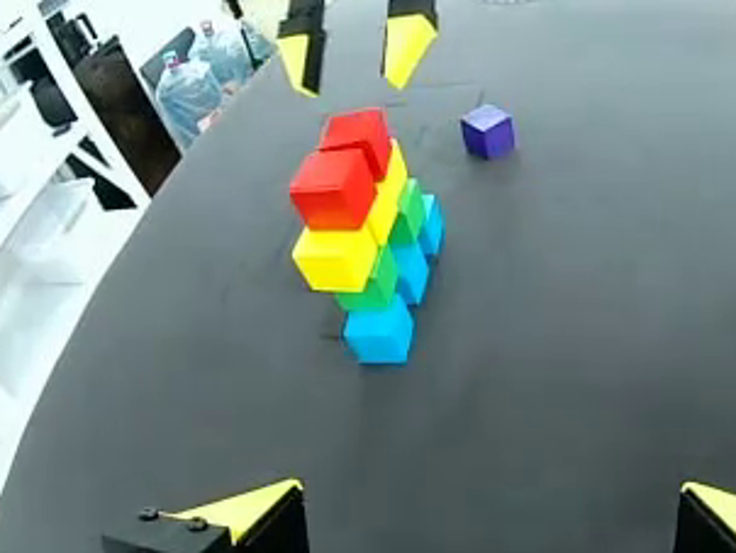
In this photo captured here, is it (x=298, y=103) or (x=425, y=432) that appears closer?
(x=425, y=432)

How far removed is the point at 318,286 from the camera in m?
0.271

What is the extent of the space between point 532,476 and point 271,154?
0.402 m

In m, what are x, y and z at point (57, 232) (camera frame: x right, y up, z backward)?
(-1.043, 0.153, -1.471)

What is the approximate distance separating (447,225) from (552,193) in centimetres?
8.1

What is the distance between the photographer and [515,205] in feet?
1.180

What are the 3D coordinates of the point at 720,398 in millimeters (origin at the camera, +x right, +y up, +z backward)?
(185, -65, -220)

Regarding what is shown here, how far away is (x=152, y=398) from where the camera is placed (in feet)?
1.170

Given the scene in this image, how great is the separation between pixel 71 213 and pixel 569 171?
1632 mm

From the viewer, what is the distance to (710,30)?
1.524ft

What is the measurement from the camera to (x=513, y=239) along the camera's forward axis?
1.113 feet

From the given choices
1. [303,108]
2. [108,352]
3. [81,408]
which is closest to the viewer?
[81,408]

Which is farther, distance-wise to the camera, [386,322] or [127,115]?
[127,115]

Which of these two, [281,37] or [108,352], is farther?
[108,352]

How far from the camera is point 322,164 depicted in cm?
25.4

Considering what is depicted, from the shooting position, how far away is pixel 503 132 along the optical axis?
389 mm

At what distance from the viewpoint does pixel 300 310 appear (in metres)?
0.360

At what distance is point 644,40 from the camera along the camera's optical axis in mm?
476

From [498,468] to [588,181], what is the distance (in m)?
0.226

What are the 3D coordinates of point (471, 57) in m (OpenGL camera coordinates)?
(0.106, 0.248, -0.531)

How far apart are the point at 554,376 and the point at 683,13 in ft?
1.803

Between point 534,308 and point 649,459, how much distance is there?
0.116 m

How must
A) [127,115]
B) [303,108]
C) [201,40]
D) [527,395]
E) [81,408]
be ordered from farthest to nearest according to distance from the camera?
[201,40], [127,115], [303,108], [81,408], [527,395]
